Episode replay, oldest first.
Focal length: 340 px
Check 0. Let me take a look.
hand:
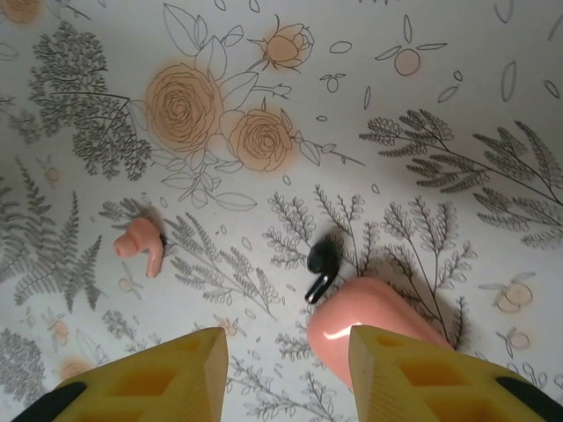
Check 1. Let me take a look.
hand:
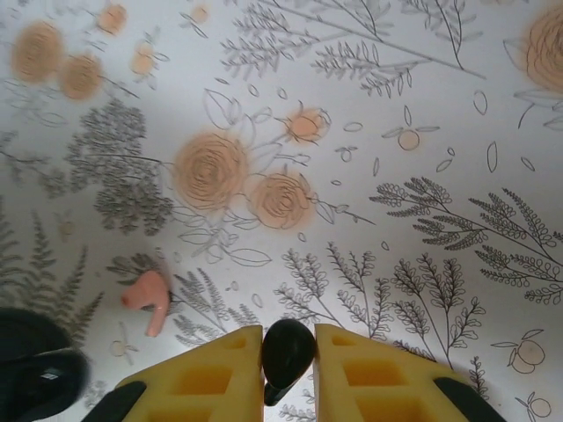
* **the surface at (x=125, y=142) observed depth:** 19cm.
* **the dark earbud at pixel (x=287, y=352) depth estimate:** 8cm.
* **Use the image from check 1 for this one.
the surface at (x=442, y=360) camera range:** 14cm.
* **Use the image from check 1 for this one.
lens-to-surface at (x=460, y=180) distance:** 15cm.
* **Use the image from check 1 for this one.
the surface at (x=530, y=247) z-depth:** 14cm.
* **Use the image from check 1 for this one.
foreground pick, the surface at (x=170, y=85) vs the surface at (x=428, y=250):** The surface at (x=428, y=250).
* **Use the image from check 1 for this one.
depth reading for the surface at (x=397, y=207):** 15cm.
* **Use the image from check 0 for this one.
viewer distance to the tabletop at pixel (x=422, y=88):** 13cm.
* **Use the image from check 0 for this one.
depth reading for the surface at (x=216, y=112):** 15cm.
